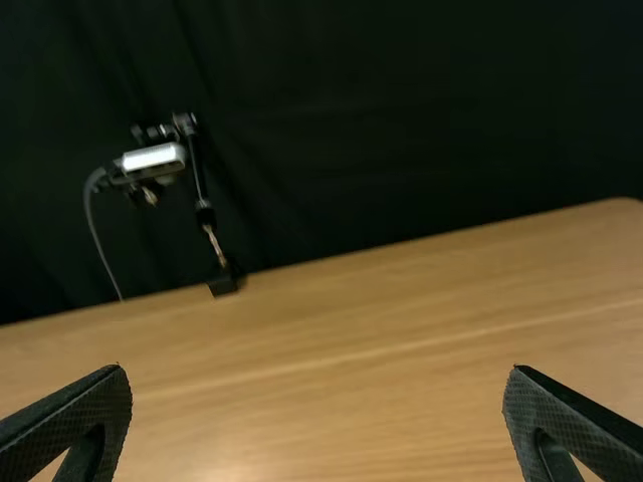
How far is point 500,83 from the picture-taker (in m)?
0.648

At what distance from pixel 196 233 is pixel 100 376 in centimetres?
75.0

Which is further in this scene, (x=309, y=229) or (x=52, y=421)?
(x=309, y=229)

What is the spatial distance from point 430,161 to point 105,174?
0.539 meters

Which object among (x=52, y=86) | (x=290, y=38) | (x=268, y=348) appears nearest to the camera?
(x=268, y=348)

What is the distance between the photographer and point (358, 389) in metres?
0.457

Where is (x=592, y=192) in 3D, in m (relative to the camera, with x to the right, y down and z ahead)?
(0.519, -0.095, 0.722)

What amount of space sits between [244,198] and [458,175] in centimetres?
41.5

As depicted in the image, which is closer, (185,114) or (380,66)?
(380,66)

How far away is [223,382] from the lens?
1.693 feet

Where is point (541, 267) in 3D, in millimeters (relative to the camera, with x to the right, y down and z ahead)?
(323, 36, 554)

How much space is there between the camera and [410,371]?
46.1 centimetres

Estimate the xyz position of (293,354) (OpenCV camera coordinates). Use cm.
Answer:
(-2.9, 15.2, 52.8)

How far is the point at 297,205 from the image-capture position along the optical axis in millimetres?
784

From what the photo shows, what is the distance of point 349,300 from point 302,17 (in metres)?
0.459

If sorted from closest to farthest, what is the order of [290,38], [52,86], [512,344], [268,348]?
[512,344] < [268,348] < [290,38] < [52,86]

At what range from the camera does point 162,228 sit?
0.804 metres

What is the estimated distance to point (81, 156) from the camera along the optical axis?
755 millimetres

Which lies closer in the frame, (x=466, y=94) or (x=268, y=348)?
(x=268, y=348)

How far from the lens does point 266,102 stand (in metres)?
0.693

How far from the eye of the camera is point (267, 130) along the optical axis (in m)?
0.716

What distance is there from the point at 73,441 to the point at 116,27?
75.8 centimetres

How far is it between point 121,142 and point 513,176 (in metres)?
0.743
